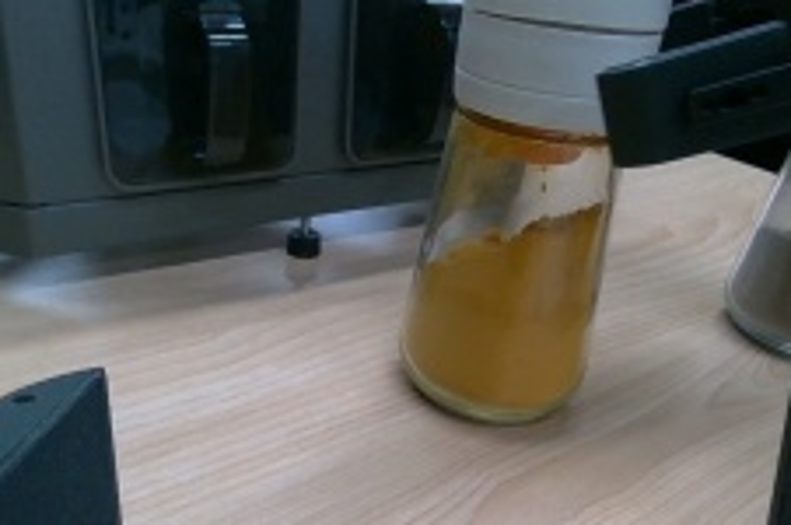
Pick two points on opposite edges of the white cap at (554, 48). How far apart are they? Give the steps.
Real size ≈ 5.3 cm
Opposite edges: (459, 36), (639, 59)
Apparent size = √((639 − 459)² + (59 − 36)²) = 181 px
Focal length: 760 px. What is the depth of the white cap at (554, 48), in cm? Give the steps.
Distance from the camera = focal length × real size ÷ apparent size = 760 × 5.3 ÷ 181 = 22.3 cm
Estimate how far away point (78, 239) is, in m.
0.32
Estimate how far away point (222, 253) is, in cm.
39.4
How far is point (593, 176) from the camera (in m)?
0.24
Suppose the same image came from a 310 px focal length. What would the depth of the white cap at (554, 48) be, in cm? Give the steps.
Distance from the camera = focal length × real size ÷ apparent size = 310 × 5.3 ÷ 181 = 9.1 cm
